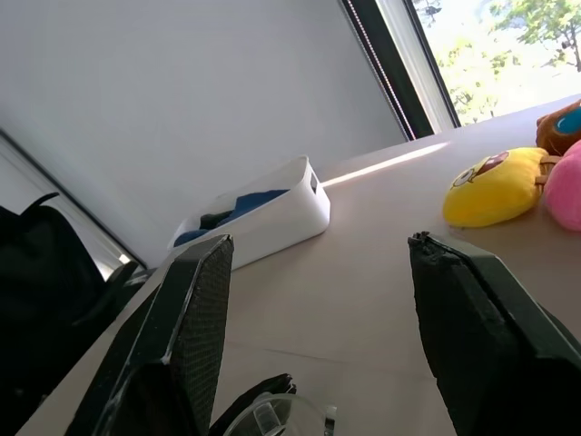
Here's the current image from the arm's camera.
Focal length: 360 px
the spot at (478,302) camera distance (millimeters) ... 65
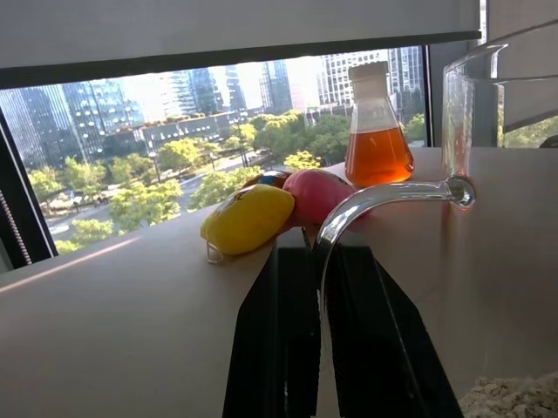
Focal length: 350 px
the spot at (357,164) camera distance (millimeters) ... 460
